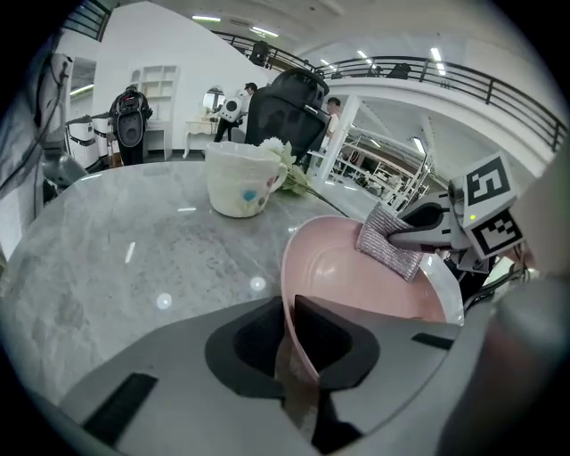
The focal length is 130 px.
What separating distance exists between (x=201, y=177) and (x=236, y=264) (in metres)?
0.23

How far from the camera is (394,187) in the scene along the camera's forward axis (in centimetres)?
241.0

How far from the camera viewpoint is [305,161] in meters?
1.66

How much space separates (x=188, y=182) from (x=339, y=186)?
51.5 centimetres

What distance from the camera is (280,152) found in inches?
11.02

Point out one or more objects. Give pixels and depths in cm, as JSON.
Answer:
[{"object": "plate", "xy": [373, 275], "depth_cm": 16.8}, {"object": "scrubber", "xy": [384, 253], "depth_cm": 19.5}]

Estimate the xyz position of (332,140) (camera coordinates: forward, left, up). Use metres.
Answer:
(2.756, -1.057, 2.159)

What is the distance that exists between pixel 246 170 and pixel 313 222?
0.323 ft

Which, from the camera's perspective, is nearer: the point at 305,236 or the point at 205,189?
the point at 305,236

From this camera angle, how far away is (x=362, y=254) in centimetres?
19.8

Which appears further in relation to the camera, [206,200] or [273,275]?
[206,200]

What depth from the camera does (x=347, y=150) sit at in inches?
121.73

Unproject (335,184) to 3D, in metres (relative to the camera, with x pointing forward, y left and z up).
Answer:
(0.516, -0.193, 0.189)

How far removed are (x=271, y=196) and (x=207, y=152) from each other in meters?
0.15

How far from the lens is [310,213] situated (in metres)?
0.26

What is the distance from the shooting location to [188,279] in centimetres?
10.3

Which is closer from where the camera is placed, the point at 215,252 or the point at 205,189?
the point at 215,252

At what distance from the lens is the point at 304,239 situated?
0.493ft
